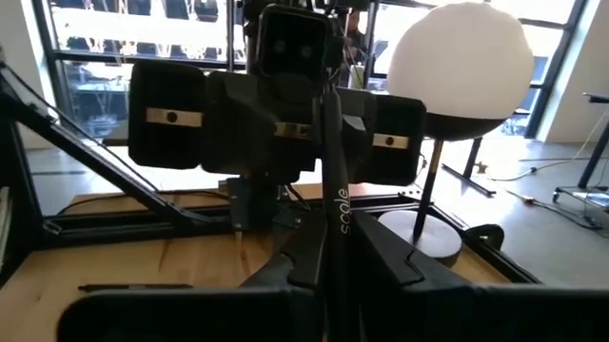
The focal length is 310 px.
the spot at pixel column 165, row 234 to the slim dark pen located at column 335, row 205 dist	0.501 metres.
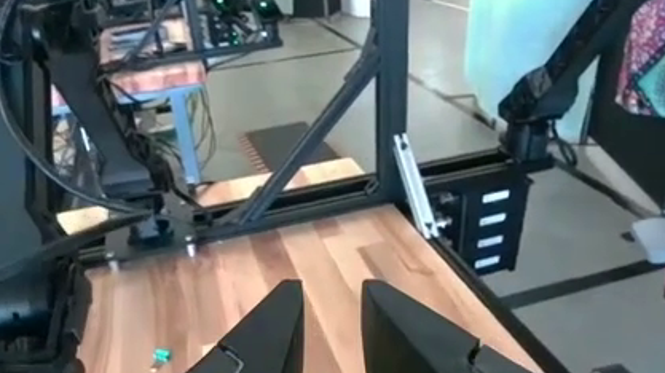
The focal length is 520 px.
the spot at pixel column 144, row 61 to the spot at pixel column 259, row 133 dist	1.577 metres.
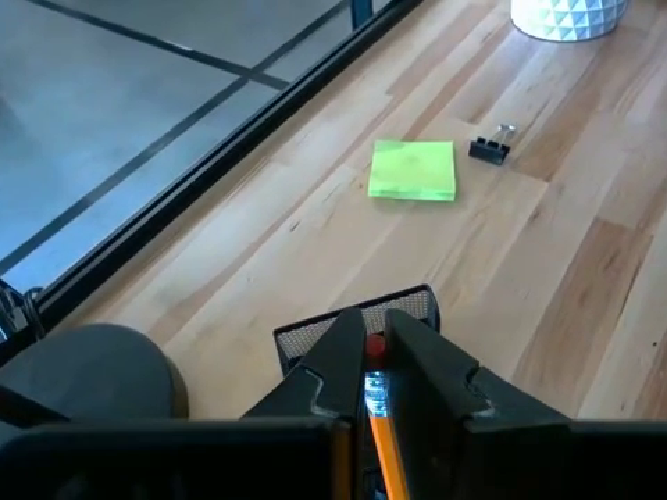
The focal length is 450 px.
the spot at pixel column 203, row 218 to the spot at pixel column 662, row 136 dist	0.432 metres.
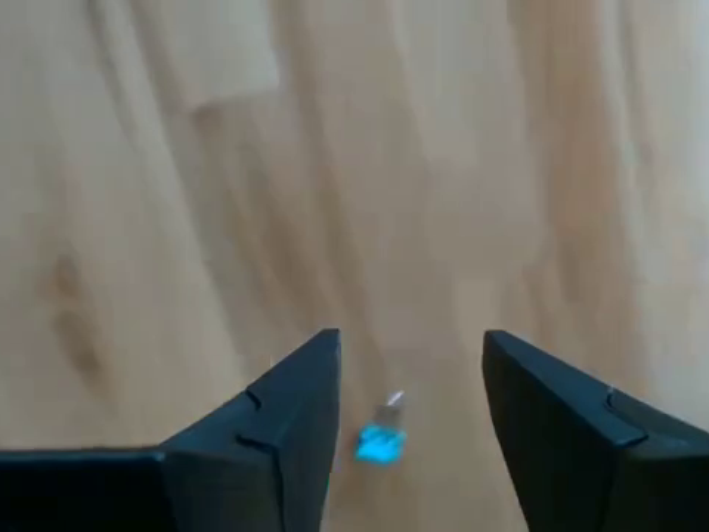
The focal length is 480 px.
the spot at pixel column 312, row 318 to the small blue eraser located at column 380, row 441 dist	0.059 metres.
